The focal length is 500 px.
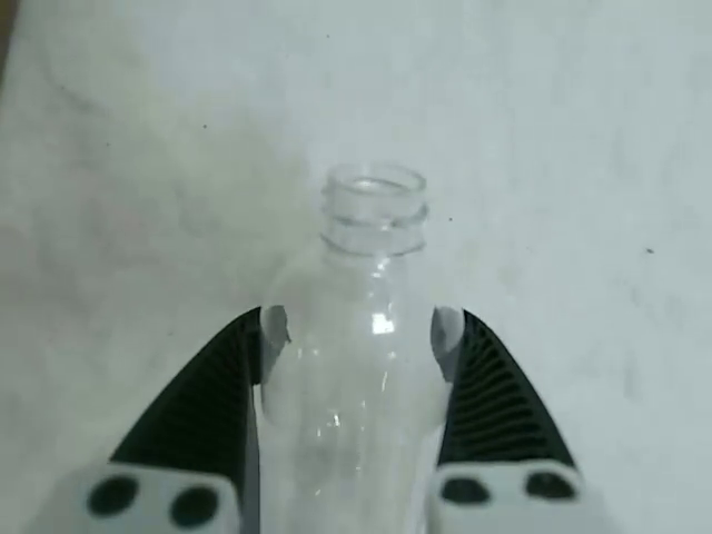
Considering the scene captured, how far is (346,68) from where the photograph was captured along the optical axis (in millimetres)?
160

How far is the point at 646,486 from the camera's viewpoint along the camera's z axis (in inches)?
6.89

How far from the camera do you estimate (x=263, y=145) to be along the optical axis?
0.536ft

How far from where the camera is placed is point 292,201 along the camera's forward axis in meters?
0.166

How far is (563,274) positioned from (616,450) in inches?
2.55

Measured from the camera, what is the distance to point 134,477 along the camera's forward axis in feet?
0.242

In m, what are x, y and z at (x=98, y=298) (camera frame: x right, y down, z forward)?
(-0.091, 0.011, 0.172)

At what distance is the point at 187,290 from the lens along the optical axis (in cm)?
17.1

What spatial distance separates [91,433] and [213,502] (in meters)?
0.134

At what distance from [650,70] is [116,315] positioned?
0.629ft

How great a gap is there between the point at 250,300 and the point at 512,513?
12.0 centimetres

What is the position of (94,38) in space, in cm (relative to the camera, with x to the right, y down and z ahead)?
(-8.7, -7.3, 16.1)

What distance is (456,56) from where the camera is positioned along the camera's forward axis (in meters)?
0.158

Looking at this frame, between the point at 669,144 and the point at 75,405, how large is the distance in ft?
0.715

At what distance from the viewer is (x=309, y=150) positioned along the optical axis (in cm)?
16.3

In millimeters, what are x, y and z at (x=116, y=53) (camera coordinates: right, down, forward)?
(-80, -68, 161)

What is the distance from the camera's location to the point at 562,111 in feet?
0.523

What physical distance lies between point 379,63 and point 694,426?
16.1cm
